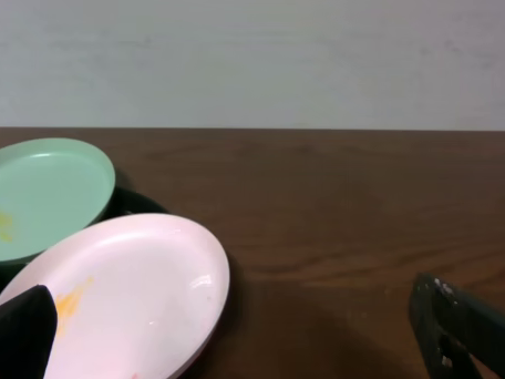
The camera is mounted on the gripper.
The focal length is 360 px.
To grasp the pale plate at (134,275), the jaws have to slide left.
The pale plate at (134,275) lies at roughly 30.2 centimeters from the camera.
